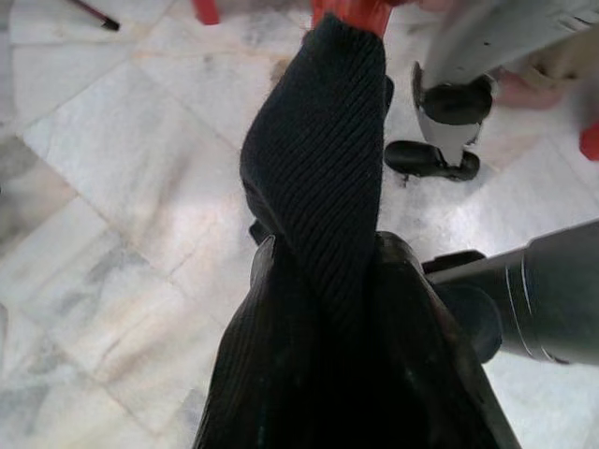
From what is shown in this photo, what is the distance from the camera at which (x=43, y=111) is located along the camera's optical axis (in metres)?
0.891

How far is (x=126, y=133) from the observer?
84.8cm

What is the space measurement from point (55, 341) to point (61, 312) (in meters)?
0.063

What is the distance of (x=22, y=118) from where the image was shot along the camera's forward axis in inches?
35.34

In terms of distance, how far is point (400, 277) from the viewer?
0.062m

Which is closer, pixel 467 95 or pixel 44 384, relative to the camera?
pixel 467 95

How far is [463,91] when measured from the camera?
0.429 metres

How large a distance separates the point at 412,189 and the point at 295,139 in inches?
28.26

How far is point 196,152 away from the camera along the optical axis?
0.813m

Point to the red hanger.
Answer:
(351, 12)

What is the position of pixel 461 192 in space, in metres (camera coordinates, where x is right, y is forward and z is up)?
(0.312, 0.736, 0.061)

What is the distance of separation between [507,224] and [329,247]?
0.762 meters

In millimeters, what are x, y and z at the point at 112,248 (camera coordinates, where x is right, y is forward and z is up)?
(-410, 817, -54)

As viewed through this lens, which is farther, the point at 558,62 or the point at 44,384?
the point at 44,384

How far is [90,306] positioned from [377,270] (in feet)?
2.949

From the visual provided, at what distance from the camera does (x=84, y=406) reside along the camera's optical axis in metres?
0.791

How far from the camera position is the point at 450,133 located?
0.522 m

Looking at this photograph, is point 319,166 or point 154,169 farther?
point 154,169
